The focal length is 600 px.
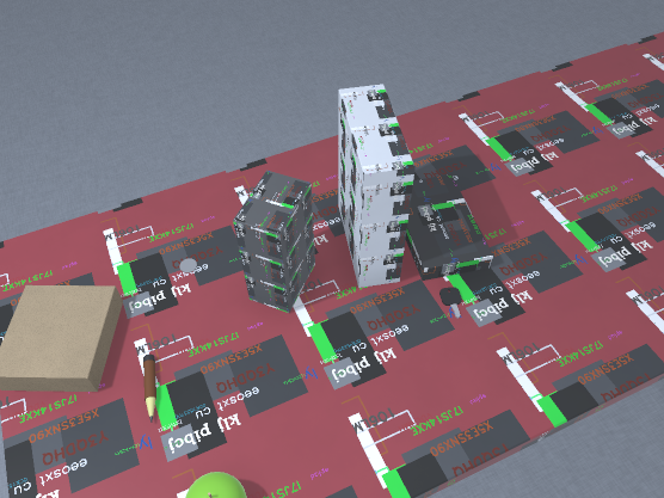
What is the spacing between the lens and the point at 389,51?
2607 millimetres

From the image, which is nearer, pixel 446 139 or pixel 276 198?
pixel 276 198

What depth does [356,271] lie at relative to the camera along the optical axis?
32.87 inches

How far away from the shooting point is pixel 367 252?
77.6 cm

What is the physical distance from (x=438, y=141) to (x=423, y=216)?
0.675 feet

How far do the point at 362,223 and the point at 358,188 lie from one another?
0.05 metres

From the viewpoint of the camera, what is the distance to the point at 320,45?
2.64 m

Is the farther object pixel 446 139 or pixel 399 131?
pixel 446 139

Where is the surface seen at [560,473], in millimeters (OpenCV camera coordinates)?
(561, 550, 1483)

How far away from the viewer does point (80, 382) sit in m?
0.72

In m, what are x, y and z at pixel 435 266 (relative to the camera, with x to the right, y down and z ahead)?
(0.142, 0.024, 0.823)

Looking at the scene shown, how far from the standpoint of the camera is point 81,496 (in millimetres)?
666

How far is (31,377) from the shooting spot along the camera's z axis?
0.71m

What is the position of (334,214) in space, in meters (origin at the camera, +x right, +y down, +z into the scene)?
(0.005, -0.054, 0.923)

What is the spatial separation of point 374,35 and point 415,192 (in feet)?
6.53

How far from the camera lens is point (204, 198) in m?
0.95

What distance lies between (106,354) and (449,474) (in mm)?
449

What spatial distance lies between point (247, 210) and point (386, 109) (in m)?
0.21

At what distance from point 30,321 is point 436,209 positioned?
57.7 centimetres

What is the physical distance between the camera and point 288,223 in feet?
2.29
